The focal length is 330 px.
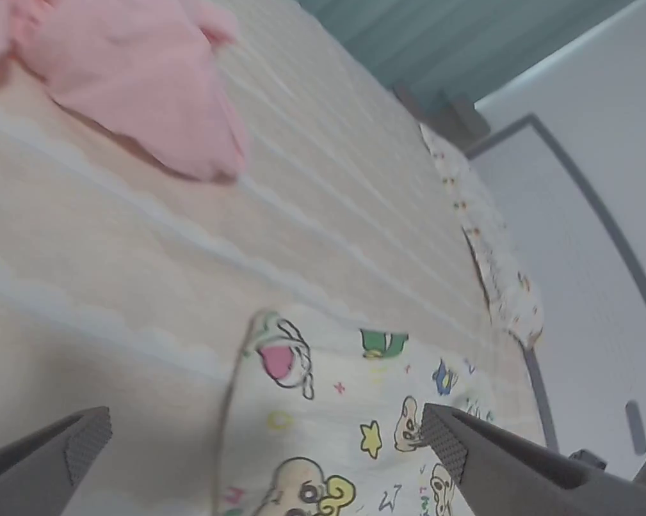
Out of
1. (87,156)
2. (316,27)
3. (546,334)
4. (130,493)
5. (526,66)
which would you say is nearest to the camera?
(130,493)

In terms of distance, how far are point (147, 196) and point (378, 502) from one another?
0.22 m

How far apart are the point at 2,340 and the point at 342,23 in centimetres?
154.2

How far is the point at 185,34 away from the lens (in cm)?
16.2

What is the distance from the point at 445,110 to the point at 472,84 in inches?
8.26

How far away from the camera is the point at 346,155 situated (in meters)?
0.47

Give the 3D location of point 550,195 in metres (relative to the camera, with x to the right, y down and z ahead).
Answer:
(0.868, -0.225, 1.147)

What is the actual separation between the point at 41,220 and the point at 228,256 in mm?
114

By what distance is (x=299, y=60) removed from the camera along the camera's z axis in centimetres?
53.9

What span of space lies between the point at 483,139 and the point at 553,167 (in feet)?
1.21

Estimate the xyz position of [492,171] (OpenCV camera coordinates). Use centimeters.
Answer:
(73.3, -36.0, 134.7)

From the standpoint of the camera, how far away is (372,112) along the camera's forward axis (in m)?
0.76

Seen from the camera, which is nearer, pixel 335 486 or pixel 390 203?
pixel 335 486

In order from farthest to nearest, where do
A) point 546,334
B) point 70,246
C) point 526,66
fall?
point 526,66, point 546,334, point 70,246

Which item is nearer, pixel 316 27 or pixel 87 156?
pixel 87 156

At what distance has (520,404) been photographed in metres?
0.70

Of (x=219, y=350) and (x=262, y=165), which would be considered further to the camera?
(x=262, y=165)

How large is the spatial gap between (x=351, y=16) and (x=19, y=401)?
1562 millimetres

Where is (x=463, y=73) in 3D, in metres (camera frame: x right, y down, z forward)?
(0.729, -0.907, 1.496)

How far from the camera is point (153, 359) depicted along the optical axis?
14.2cm

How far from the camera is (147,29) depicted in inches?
5.88

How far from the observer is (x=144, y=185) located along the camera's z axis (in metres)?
0.18

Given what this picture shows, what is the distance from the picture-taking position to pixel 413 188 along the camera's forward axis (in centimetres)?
69.0
